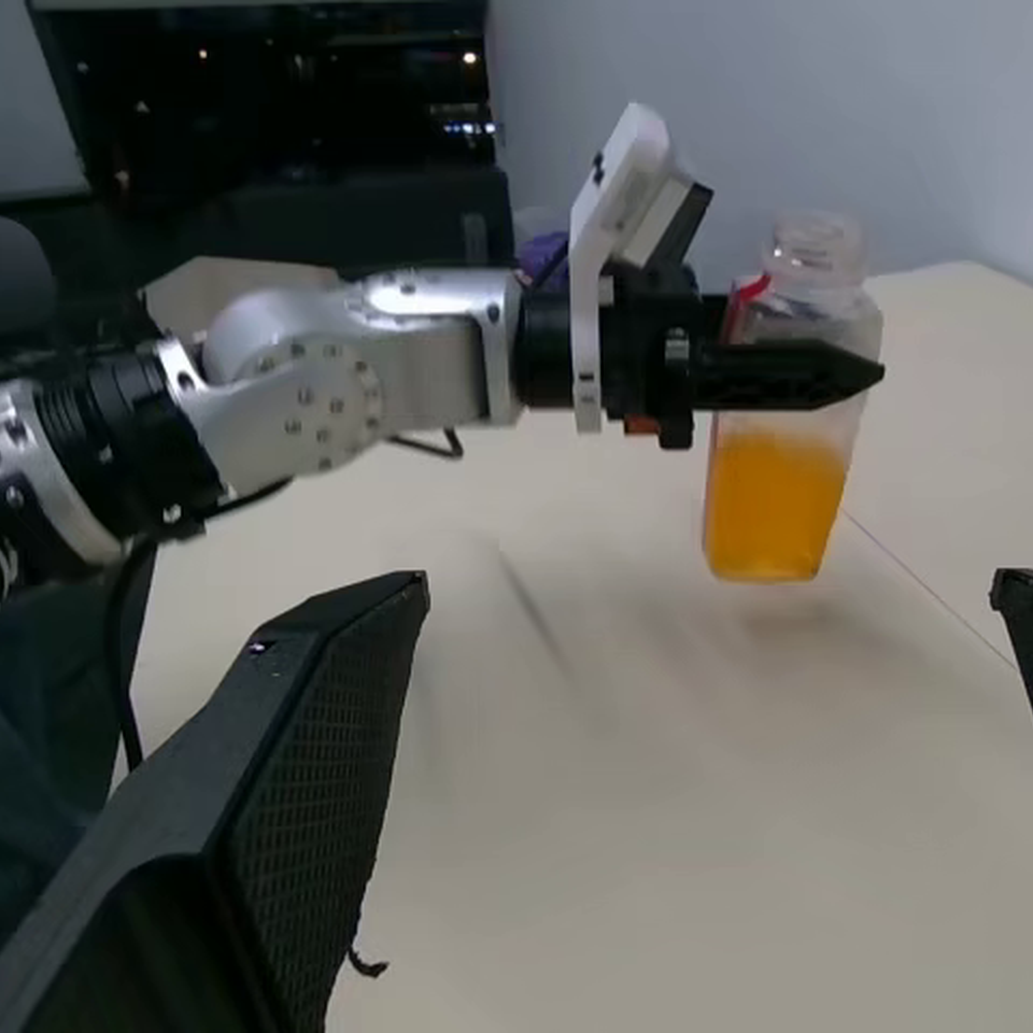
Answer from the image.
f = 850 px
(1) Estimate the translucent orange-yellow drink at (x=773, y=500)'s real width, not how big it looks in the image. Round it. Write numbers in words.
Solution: Six centimetres
